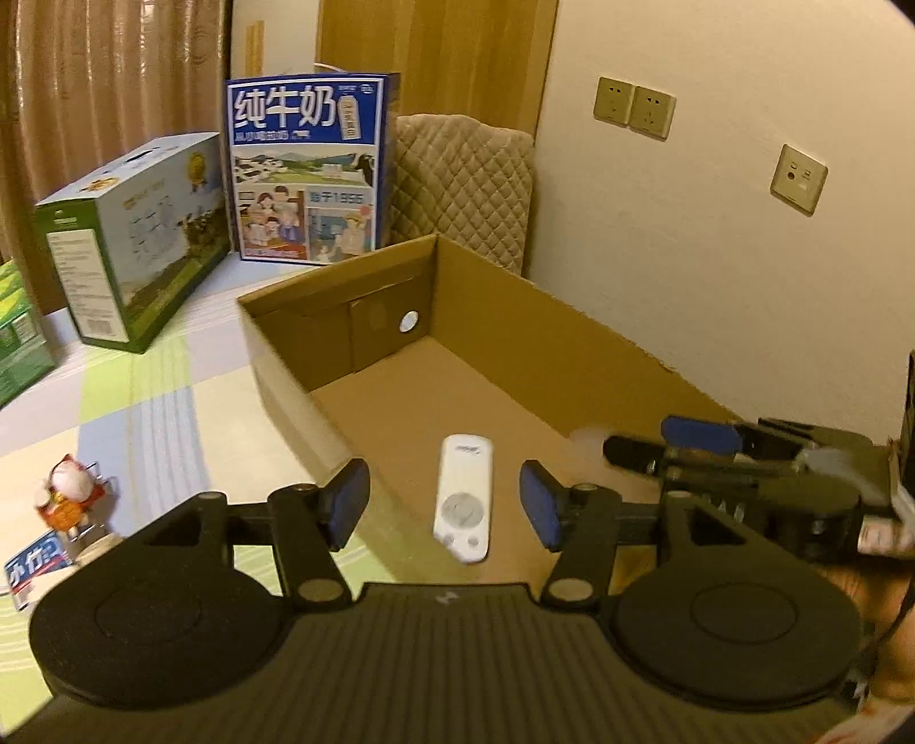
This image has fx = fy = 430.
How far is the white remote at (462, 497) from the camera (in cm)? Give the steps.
Actual size ≈ 4.3 cm
Edges: (437, 496), (490, 500)
Apparent size = √((490 - 437)² + (500 - 496)²) = 53 px
Distance = focal length × actual size / apparent size = 430 × 4.3 / 53 = 34.9 cm
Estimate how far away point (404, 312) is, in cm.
44.9
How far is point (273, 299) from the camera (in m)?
0.325
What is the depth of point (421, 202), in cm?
70.3
